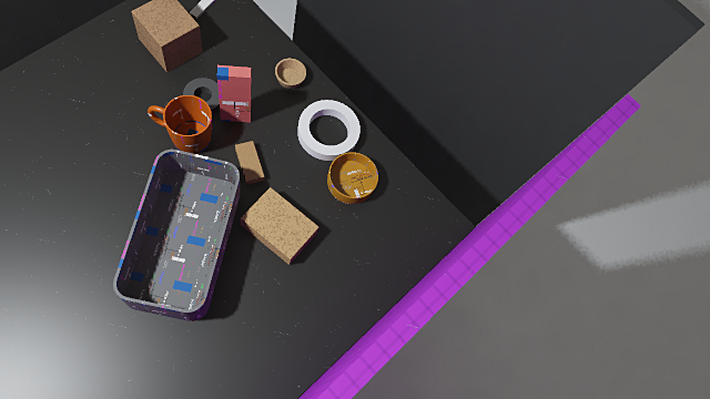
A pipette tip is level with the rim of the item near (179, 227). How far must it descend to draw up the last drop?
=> 3 inches
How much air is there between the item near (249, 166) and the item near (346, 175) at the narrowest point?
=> 4 inches
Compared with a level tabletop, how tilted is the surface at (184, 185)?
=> 0 degrees
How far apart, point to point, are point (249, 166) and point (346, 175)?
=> 7 inches
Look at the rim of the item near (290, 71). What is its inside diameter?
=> 2 inches
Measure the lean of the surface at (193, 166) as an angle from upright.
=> 0 degrees
